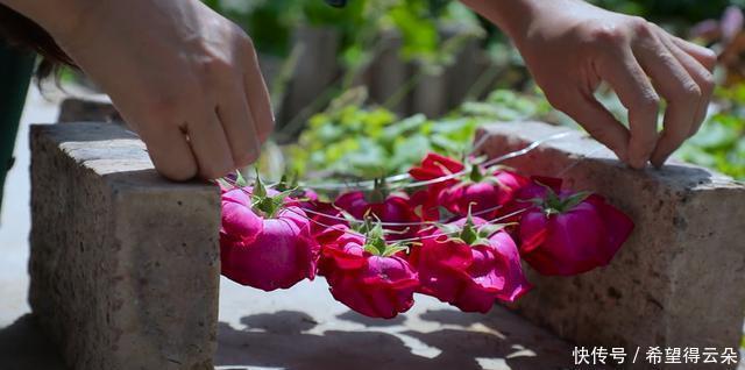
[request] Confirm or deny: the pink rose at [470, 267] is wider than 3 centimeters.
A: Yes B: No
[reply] A: Yes
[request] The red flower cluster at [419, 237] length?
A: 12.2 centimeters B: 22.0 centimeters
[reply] B: 22.0 centimeters
